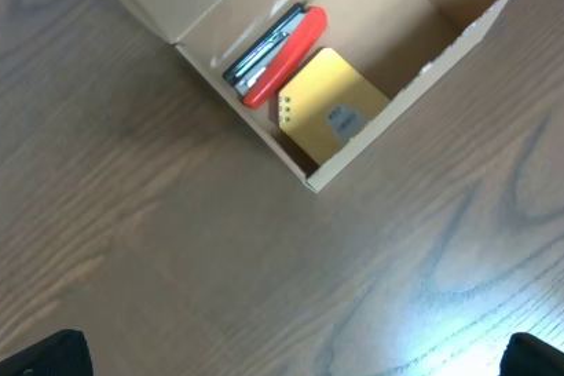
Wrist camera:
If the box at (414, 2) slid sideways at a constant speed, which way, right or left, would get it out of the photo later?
Left
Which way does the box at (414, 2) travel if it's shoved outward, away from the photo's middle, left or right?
Right
